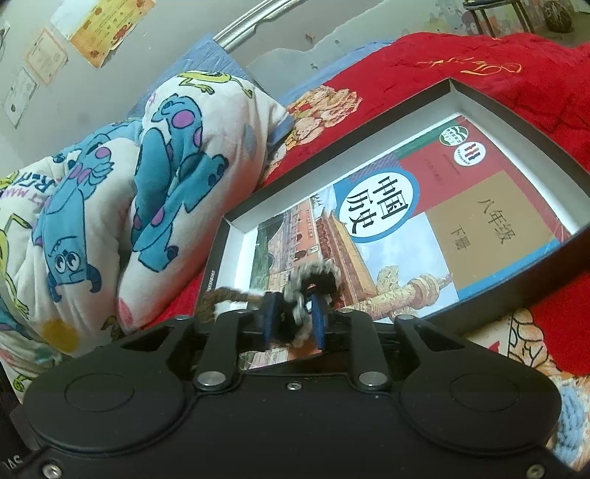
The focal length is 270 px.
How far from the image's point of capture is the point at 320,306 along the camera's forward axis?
0.359 ft

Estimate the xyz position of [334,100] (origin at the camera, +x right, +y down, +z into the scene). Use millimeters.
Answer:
(76, -249, 476)

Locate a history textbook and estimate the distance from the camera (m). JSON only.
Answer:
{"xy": [405, 227], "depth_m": 0.191}

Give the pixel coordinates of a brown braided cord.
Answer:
(217, 295)

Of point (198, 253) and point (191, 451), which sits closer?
point (191, 451)

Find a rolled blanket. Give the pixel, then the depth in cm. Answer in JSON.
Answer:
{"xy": [129, 183], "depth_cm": 37.1}

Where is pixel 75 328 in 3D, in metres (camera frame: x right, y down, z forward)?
(-0.368, 0.162, 0.332)

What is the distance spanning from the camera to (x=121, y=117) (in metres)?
0.93

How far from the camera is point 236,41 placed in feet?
2.82

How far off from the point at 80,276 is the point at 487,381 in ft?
1.54

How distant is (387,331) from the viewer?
0.280ft

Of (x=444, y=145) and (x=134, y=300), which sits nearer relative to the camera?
(x=444, y=145)

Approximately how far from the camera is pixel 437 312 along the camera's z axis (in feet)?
0.34

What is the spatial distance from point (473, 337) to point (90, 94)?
1370 millimetres

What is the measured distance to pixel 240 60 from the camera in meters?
0.90

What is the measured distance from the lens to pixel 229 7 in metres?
0.78

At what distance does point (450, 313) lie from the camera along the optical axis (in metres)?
0.10

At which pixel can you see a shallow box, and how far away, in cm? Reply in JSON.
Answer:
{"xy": [332, 153], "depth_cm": 28.1}

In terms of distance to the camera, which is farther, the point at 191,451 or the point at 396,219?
the point at 396,219

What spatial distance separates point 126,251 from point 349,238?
0.37 metres

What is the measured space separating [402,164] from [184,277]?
0.32m
